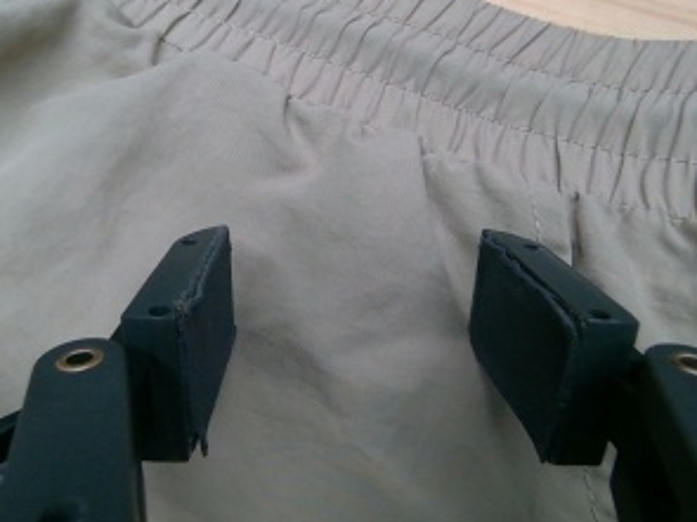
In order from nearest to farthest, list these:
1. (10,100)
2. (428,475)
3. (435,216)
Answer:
(428,475) → (435,216) → (10,100)

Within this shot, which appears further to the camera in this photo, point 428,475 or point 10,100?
point 10,100

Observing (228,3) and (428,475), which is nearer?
(428,475)

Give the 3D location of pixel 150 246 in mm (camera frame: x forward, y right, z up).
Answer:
(124, -49, 4)

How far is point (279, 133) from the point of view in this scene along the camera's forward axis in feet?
0.495

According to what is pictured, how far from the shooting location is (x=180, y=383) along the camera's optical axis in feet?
0.229

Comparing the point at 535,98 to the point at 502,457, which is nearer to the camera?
the point at 502,457

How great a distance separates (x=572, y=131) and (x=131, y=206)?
12.5 centimetres

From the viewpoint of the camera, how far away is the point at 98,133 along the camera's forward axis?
0.142 m

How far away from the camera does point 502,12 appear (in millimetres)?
164

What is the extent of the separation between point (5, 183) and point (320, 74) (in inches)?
3.87

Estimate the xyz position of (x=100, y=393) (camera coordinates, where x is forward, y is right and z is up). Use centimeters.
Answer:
(5.8, -2.9, -1.6)

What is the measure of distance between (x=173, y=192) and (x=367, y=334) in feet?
0.218

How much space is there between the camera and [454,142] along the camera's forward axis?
0.498ft

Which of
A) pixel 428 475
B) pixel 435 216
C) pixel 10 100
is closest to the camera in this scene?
pixel 428 475

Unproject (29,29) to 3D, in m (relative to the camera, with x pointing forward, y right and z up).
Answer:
(0.161, -0.106, 0.077)

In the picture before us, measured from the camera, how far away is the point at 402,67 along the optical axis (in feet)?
0.535

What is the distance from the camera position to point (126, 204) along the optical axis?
0.431 ft

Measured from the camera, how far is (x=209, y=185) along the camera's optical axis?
5.39 inches

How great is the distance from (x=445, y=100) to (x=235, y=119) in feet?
0.214

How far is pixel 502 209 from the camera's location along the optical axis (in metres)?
0.130

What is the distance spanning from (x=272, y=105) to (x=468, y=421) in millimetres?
108

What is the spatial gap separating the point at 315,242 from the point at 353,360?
0.032m
